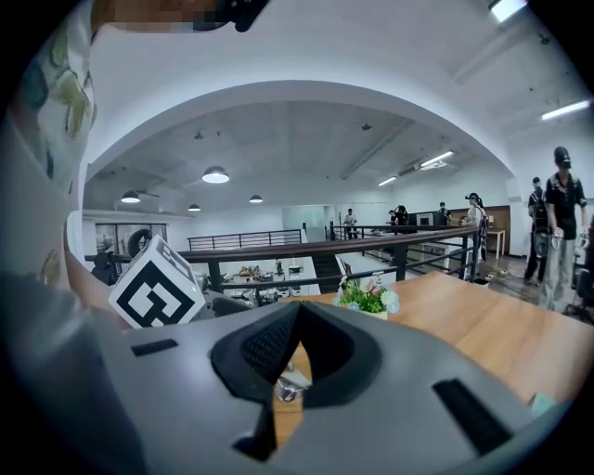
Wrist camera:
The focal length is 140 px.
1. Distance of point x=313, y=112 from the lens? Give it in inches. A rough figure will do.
88 inches.
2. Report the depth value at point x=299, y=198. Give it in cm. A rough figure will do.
498 centimeters.
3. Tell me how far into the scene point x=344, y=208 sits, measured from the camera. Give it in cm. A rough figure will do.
511 centimeters.
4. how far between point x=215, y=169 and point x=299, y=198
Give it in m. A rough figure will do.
3.17 meters.
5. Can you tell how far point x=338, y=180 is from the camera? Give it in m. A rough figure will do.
4.92 meters.
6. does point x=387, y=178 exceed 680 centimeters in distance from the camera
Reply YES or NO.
NO.
